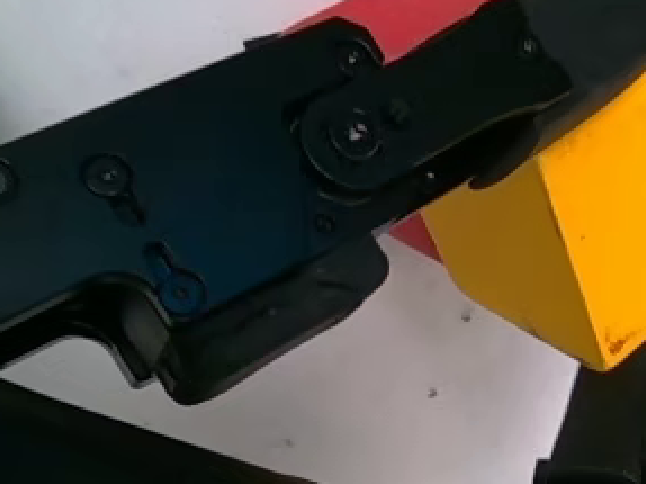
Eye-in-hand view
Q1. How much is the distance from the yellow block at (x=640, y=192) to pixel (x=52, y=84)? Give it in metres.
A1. 0.118 m

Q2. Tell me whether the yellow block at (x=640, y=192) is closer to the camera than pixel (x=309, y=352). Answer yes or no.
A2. yes

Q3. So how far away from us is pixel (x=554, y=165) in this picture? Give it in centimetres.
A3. 12.1 cm

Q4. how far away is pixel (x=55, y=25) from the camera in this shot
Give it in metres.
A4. 0.185 m

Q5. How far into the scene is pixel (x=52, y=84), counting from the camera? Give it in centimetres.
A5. 18.8 cm

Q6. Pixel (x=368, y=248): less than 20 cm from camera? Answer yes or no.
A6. yes

